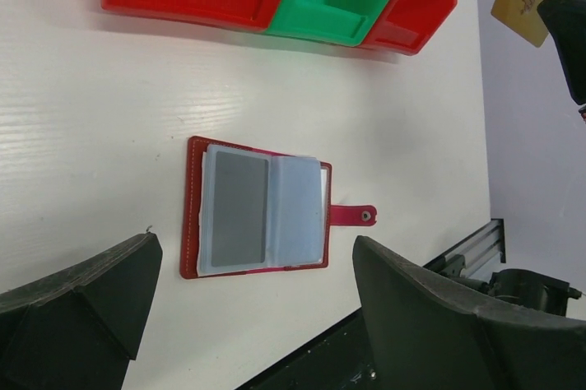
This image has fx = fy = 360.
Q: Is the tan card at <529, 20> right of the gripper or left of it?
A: right
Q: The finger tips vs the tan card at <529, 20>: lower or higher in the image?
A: lower
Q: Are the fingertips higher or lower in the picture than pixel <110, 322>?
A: higher
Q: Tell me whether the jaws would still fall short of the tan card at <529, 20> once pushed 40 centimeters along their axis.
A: no
